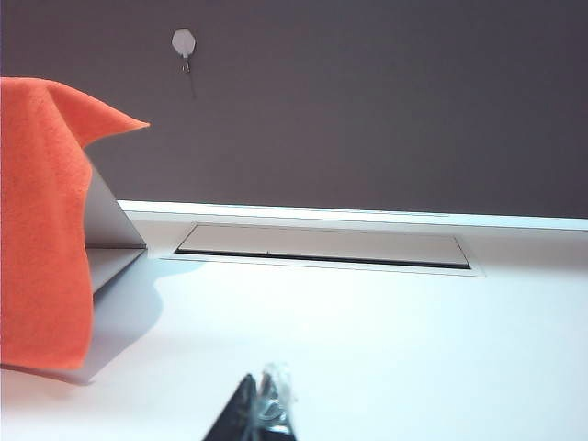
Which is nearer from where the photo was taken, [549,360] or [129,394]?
[129,394]

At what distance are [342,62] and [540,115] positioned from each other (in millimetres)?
265

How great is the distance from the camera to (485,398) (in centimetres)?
32.1

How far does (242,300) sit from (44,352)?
0.589 feet

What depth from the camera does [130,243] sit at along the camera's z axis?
0.542 m

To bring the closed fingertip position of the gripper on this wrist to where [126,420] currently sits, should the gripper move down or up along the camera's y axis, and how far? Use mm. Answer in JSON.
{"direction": "down", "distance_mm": 107}

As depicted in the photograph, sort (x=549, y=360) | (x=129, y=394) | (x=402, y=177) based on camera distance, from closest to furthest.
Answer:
(x=129, y=394), (x=549, y=360), (x=402, y=177)

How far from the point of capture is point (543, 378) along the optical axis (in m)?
0.340

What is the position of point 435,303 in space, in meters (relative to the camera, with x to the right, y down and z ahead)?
(0.143, 0.088, 0.438)

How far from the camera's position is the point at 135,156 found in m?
0.626

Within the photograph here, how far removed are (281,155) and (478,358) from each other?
368 mm

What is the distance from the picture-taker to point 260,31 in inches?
21.21

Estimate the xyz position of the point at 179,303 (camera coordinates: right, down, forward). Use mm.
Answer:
(-125, 88, 437)

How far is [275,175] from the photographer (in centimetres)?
61.6

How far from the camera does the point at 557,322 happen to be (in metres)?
0.410

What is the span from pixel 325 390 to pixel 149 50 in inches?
19.03

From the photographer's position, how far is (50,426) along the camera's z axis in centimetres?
29.5

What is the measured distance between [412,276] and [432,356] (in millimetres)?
137

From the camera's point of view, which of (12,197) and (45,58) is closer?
(12,197)

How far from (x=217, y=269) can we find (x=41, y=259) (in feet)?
0.656

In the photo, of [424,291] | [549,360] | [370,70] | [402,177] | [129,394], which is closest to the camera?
[129,394]

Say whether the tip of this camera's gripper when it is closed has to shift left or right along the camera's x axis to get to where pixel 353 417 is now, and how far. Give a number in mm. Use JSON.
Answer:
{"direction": "right", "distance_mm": 48}

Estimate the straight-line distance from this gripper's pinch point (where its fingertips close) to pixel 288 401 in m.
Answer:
0.244

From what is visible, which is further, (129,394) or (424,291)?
(424,291)

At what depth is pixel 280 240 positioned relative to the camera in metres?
0.577

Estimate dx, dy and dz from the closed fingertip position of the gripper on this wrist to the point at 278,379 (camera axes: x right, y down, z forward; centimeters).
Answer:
(-0.8, 9.3, 24.3)

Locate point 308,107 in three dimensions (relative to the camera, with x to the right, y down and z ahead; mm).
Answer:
(12, -153, 570)
